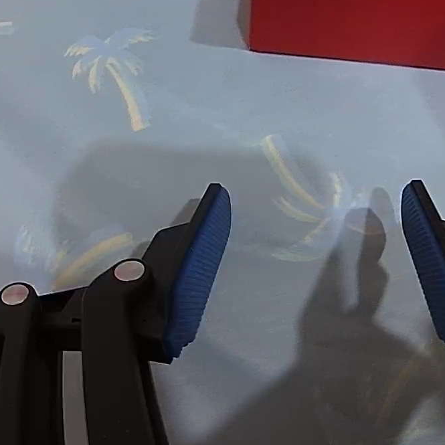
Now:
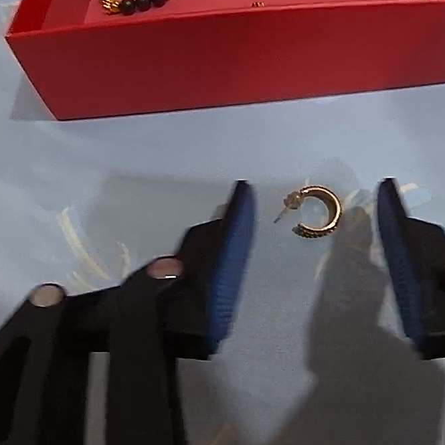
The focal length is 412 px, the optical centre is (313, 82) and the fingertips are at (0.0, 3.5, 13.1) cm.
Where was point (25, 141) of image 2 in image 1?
[210, 64]
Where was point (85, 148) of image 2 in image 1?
[281, 80]
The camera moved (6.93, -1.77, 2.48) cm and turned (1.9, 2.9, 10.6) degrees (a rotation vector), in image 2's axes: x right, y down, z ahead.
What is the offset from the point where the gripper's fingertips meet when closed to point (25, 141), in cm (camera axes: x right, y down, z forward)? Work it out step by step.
Match in image 1: (210, 64)
Lens distortion: too large to triangulate
Depth ≈ 13.9 cm
Right of the camera ≈ -11.9 cm
Down from the camera ≈ 2.4 cm
From the fingertips = (right, down, depth) - fingertips = (-11.9, 2.4, 13.9) - (0.0, 3.5, 13.1) = (-11.9, -1.1, 0.8) cm
Would closing now pinch that exact spot? no
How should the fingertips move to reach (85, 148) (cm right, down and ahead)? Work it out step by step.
Match in image 1: (281, 80)
Lens distortion: too large to triangulate
Depth ≈ 14.1 cm
Right of the camera ≈ -8.8 cm
Down from the camera ≈ 2.5 cm
From the fingertips = (right, down, depth) - fingertips = (-8.8, 2.5, 14.1) - (0.0, 3.5, 13.1) = (-8.8, -1.0, 1.0) cm
Would closing now pinch that exact spot? no
